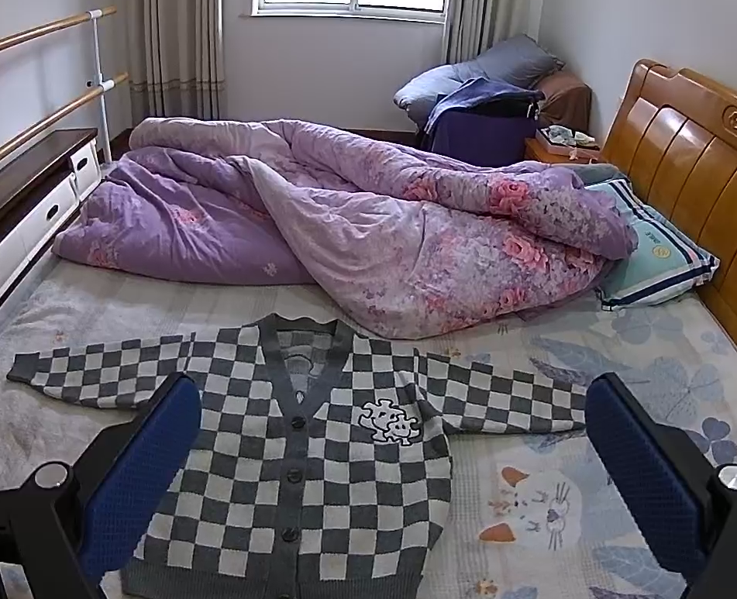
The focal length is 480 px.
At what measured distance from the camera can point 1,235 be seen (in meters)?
1.66

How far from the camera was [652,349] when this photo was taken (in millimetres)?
1090

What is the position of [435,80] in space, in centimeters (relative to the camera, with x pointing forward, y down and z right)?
(271.0, -135.0, 41.3)

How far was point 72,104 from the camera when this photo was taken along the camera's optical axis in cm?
209.3

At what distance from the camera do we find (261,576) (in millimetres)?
639

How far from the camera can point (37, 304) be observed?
3.460ft

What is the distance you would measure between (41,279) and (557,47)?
10.294 ft

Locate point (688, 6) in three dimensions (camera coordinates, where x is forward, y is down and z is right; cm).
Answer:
(131.1, -113.1, 128.0)

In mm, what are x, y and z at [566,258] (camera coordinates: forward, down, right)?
(1171, -100, 516)

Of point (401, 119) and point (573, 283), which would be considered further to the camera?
point (401, 119)

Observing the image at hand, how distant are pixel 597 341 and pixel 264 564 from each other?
0.92 m

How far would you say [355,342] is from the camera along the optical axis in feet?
3.56

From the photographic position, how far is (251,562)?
0.66 metres

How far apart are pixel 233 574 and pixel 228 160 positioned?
124.1 cm

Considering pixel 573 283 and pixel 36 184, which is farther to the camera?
pixel 36 184

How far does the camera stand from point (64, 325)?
3.325 feet

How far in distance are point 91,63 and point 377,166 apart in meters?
2.57

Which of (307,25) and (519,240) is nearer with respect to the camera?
(519,240)

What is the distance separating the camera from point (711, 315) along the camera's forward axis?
1.18m

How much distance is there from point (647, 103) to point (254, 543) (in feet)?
6.59

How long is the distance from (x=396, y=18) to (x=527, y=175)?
241.8 centimetres

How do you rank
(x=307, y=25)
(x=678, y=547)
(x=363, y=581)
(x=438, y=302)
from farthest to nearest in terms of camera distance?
(x=307, y=25), (x=438, y=302), (x=363, y=581), (x=678, y=547)

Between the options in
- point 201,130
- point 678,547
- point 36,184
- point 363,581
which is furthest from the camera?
point 36,184
